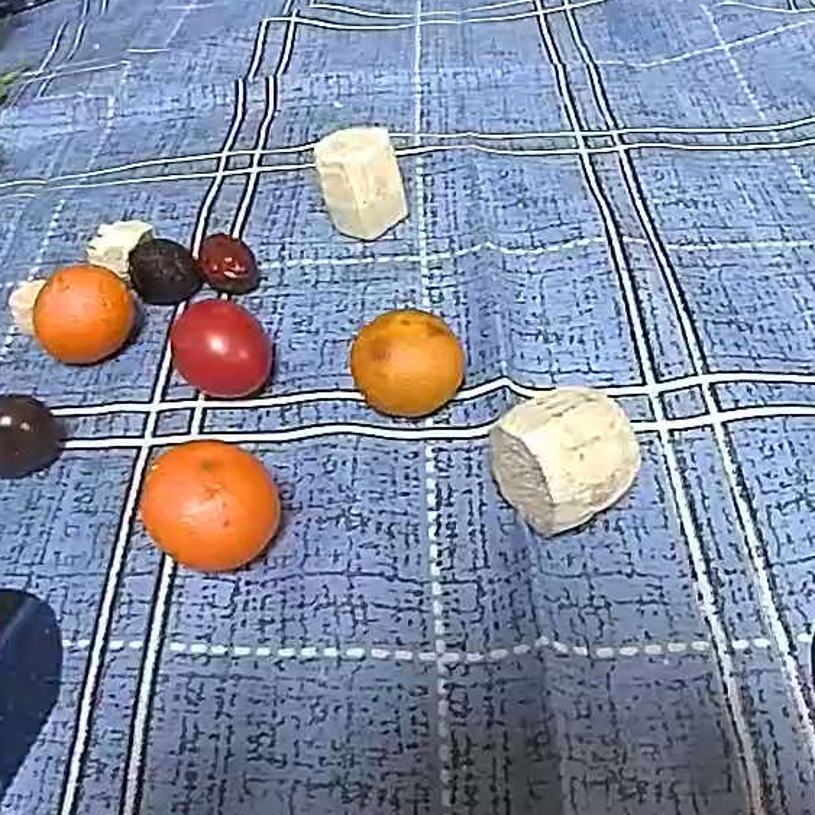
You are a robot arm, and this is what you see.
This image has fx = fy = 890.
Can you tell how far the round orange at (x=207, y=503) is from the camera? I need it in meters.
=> Around 0.194 meters.
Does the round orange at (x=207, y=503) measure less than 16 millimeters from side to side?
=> No.
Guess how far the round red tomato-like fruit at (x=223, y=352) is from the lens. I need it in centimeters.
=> That's 23.9 centimeters.
